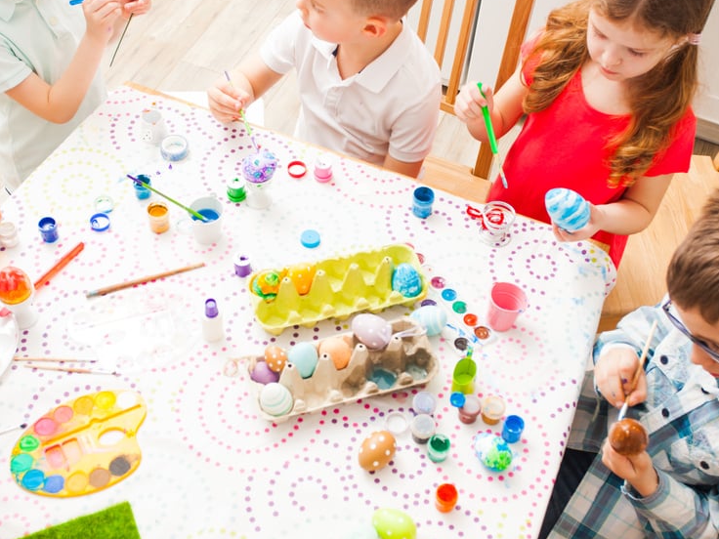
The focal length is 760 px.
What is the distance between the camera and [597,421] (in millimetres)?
1445

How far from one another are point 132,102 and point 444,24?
793 mm

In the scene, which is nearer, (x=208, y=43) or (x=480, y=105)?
(x=480, y=105)

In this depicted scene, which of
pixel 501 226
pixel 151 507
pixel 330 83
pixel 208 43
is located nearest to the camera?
pixel 151 507

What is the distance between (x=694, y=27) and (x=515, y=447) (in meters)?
0.81

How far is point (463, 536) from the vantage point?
1078mm

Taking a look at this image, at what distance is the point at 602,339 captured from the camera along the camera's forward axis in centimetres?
145

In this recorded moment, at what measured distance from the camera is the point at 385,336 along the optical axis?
4.01 ft

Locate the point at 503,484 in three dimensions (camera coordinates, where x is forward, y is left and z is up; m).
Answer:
(1.13, -0.21, -0.32)

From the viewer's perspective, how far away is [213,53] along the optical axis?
3.01m

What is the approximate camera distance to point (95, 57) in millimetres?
1646

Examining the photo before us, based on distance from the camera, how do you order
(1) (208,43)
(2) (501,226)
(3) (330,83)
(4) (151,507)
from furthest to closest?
(1) (208,43) → (3) (330,83) → (2) (501,226) → (4) (151,507)

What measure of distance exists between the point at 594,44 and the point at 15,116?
1.31m

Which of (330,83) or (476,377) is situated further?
(330,83)

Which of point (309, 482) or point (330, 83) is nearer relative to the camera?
point (309, 482)

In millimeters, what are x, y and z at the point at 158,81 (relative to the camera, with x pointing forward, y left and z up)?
(2908, 775, 726)

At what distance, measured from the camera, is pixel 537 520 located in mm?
1104

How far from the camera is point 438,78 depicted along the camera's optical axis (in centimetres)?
171

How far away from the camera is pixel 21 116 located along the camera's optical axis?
179 cm

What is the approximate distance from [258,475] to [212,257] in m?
0.43

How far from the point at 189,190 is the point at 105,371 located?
15.8 inches

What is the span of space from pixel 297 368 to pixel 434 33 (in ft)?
6.84

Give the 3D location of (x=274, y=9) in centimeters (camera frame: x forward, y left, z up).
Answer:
(318, 36, 110)
